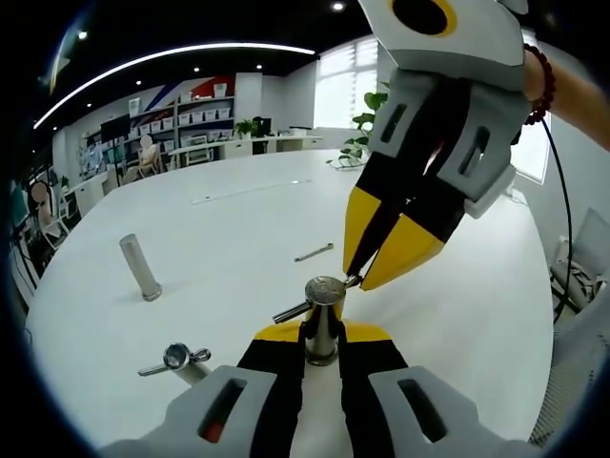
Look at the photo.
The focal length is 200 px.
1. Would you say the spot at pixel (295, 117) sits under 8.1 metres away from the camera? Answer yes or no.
yes
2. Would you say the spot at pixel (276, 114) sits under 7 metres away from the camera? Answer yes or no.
yes
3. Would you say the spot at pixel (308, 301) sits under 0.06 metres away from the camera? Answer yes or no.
no
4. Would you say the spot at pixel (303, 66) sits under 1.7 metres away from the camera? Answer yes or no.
no
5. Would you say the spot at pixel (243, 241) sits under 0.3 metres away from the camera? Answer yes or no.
yes
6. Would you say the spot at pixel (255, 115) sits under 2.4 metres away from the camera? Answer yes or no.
no
